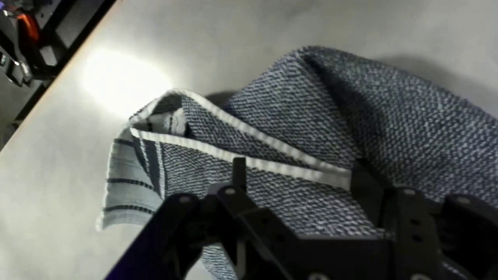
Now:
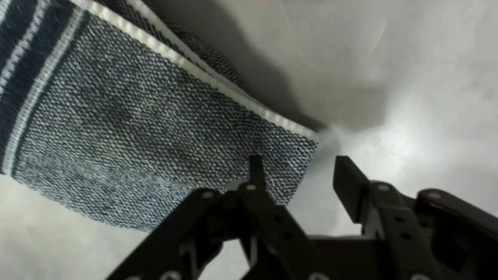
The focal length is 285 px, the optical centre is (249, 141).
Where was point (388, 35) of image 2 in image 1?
out of view
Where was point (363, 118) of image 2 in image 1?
out of view
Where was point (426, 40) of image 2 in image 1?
out of view
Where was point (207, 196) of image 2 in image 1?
on the gripper
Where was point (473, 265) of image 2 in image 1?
on the gripper
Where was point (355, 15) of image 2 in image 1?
out of view
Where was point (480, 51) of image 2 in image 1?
out of view
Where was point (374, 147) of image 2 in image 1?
out of view
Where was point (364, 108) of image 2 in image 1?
out of view
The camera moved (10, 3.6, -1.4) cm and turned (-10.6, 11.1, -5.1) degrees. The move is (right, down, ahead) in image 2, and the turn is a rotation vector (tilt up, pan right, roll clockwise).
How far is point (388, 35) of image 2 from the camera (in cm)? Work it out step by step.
Match in image 1: out of view, so can't triangulate
Depth ≈ 21.0 cm
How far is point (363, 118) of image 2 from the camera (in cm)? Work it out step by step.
Match in image 1: out of view, so can't triangulate
Depth ≈ 22.8 cm
